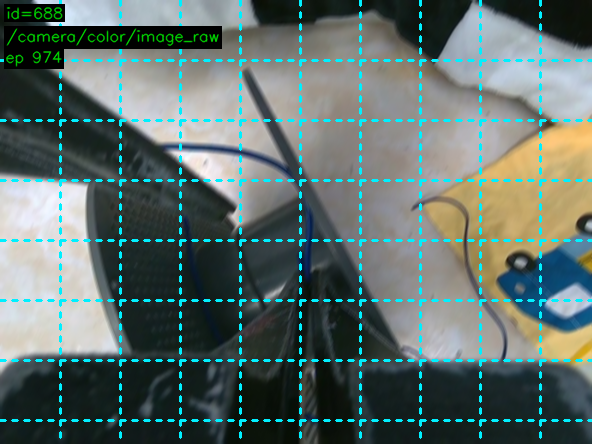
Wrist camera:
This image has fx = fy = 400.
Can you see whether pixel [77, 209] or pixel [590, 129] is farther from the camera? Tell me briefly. Pixel [77, 209], by depth.
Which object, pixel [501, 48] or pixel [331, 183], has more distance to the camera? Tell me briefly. That's pixel [331, 183].
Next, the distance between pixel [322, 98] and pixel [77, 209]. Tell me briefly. 8.6 in
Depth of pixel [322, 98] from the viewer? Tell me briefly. About 12.4 in.
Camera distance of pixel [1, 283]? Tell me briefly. That's 13.5 in.
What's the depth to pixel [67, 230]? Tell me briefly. Maybe 13.3 in.
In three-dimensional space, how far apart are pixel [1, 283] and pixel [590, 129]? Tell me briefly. ~18.5 in
